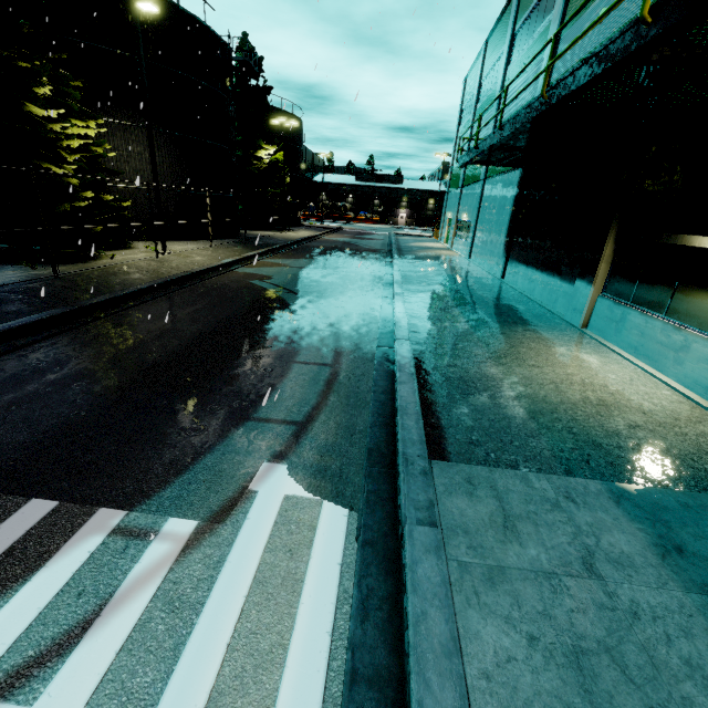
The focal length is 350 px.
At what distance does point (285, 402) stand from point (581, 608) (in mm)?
4149

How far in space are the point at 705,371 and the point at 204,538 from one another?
842 centimetres

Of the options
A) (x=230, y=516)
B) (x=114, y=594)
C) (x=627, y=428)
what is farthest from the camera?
(x=627, y=428)

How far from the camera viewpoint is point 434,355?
8.35m

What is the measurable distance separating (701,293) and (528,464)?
17.6 ft

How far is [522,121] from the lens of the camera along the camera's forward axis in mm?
8234

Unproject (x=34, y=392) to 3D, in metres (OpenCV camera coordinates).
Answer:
(-4.73, 0.57, 5.25)

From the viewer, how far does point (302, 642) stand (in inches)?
98.7

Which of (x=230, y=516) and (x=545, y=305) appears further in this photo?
(x=545, y=305)

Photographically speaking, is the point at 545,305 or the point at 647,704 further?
the point at 545,305

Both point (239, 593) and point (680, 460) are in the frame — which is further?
point (680, 460)

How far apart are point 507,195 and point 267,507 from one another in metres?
19.9

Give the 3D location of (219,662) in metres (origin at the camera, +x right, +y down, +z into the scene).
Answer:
(-0.90, 2.06, 2.36)

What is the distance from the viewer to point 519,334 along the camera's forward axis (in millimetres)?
9328

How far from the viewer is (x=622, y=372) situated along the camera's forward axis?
7.40 metres

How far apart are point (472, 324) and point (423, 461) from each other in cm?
726

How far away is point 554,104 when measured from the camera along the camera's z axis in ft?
21.6

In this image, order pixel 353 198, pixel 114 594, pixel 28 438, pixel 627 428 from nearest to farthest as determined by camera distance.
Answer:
pixel 114 594 < pixel 28 438 < pixel 627 428 < pixel 353 198

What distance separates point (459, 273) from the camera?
1856cm

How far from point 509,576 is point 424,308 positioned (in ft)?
34.0

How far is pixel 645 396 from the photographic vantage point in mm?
6395

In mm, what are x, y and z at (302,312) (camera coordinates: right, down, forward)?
(-1477, -1191, 10164)

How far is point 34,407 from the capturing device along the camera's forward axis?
4887mm
